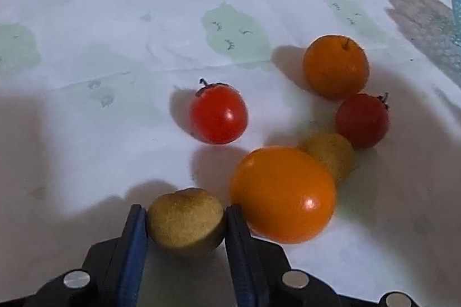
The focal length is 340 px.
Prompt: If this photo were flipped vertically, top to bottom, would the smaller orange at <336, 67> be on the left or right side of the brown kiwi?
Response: right

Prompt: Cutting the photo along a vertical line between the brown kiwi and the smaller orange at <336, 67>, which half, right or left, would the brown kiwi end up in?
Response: left

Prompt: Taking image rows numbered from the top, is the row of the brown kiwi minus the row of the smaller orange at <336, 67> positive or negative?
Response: positive

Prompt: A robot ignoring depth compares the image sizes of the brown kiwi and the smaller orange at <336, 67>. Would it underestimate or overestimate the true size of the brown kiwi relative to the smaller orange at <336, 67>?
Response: overestimate

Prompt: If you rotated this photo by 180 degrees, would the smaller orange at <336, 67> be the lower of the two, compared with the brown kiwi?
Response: yes

